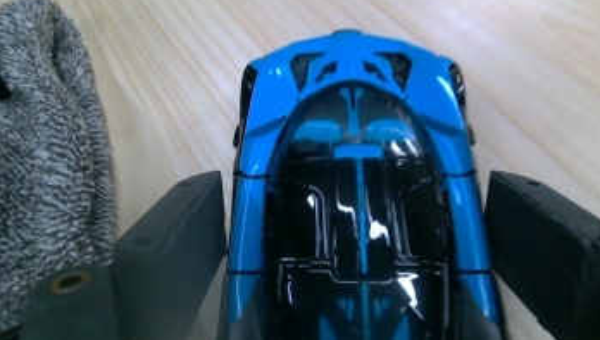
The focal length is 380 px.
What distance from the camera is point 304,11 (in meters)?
0.16

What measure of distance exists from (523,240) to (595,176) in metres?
0.07

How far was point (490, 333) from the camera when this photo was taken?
65 mm

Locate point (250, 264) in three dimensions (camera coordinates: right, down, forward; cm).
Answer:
(-1.0, 1.9, 7.6)

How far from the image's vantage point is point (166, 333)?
0.212 feet

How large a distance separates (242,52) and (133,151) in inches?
2.24

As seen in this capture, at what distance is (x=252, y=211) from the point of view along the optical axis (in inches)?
3.24

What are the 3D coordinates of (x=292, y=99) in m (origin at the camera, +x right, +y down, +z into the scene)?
(-0.002, -0.021, 0.110)

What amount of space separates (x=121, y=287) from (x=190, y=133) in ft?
0.27

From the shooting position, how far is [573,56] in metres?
0.14

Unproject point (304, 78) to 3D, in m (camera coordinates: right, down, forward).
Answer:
(0.001, -0.027, 0.113)

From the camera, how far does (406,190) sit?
7.5 cm

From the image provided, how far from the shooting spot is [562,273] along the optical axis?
6.2 cm

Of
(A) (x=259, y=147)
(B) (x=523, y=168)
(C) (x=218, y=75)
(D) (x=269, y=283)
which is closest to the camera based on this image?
(D) (x=269, y=283)

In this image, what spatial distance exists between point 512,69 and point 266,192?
111mm

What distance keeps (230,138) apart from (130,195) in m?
0.04

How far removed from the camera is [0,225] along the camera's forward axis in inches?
3.97

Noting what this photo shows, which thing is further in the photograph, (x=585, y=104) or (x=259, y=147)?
(x=585, y=104)

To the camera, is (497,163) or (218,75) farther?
(218,75)

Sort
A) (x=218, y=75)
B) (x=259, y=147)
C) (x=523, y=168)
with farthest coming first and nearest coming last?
(x=218, y=75) → (x=523, y=168) → (x=259, y=147)

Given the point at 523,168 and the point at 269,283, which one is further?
the point at 523,168

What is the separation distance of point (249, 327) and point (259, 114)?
5.7 centimetres

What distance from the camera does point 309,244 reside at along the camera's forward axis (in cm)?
7.2
